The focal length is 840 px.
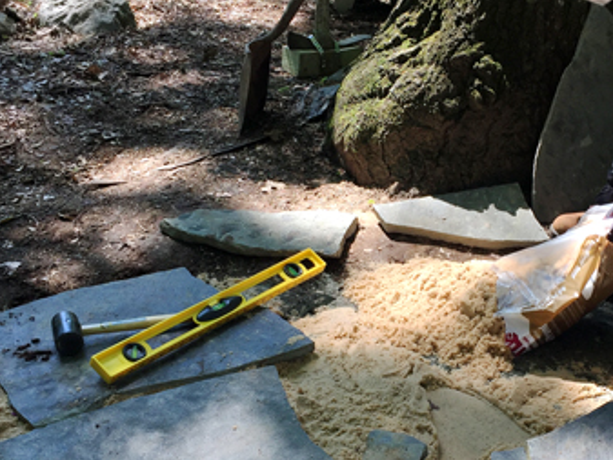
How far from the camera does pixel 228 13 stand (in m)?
6.27

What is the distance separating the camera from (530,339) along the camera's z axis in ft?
8.78

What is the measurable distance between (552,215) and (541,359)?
2.95 feet

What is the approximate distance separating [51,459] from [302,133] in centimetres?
235

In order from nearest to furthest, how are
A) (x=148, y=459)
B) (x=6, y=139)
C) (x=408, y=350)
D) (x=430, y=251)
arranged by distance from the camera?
(x=148, y=459) → (x=408, y=350) → (x=430, y=251) → (x=6, y=139)

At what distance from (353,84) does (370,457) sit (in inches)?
83.8

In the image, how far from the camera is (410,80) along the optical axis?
3.61 m

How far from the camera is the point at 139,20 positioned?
6024mm

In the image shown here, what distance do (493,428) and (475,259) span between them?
998 millimetres

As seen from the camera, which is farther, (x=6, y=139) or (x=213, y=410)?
(x=6, y=139)

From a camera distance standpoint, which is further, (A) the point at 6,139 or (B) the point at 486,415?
(A) the point at 6,139

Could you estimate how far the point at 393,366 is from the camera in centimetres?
258

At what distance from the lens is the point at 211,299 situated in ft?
9.23

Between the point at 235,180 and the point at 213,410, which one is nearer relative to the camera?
the point at 213,410

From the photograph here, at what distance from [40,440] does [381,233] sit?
157 centimetres

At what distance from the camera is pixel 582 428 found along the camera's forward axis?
81.8 inches

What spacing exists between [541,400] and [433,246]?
3.35 feet

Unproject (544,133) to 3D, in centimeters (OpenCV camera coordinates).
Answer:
(99, -40, 342)

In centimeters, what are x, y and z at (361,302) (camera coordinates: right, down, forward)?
(20, 26, 298)

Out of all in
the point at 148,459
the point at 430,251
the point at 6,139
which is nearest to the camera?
the point at 148,459

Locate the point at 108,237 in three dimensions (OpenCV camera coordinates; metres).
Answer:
(-0.77, 0.03, 3.42)

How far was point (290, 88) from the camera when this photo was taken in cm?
478

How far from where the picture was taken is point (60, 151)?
13.7 feet
